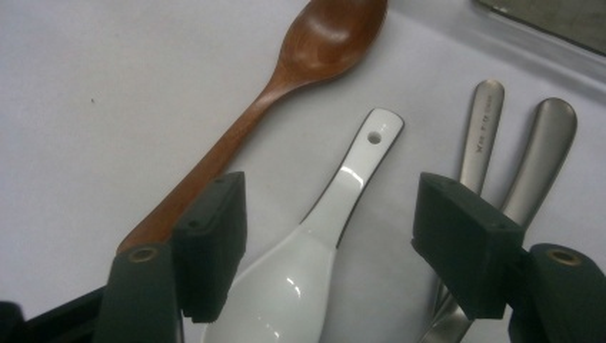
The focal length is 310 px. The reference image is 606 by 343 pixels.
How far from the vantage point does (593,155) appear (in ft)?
0.441

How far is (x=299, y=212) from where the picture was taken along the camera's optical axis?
0.472 feet

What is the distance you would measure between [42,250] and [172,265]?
141 millimetres

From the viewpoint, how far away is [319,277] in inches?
4.93

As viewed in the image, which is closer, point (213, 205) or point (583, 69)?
point (213, 205)

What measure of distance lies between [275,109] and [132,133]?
0.078 meters

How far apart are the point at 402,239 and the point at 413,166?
3.4 cm

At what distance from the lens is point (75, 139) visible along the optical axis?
0.169 m

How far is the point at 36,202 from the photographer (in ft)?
0.531

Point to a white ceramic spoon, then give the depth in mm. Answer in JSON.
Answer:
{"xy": [308, 263], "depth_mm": 126}

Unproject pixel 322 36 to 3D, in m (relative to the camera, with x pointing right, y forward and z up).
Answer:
(0.009, 0.146, 0.064)

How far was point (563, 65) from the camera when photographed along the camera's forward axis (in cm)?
14.6

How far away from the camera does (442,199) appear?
81 mm

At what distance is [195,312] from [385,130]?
107mm

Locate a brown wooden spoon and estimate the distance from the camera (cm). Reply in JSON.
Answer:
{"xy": [315, 49], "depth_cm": 14.7}

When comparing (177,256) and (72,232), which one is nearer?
(177,256)

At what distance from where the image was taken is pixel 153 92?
0.559 feet

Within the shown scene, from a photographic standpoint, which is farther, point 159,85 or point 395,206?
point 159,85

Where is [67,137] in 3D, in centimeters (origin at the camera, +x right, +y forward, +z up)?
(-12.9, 17.0, 1.9)
